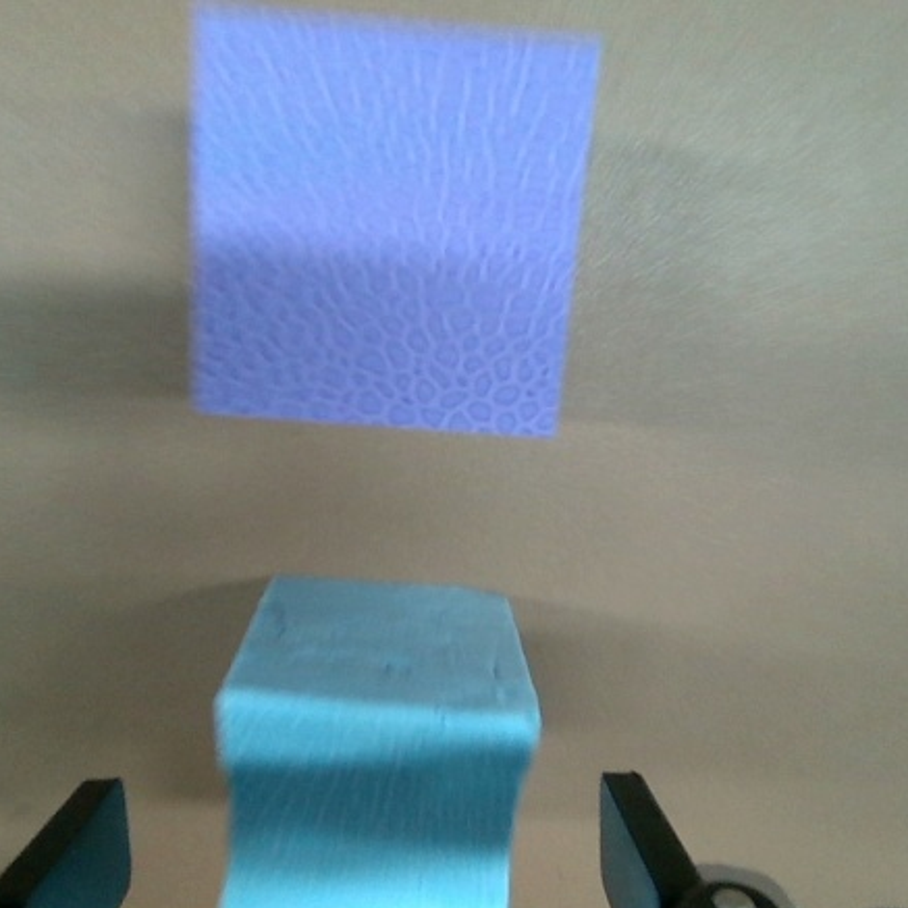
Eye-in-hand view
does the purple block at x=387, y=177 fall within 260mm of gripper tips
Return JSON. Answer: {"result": true}
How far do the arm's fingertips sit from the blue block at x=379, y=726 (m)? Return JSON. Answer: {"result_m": 0.037}
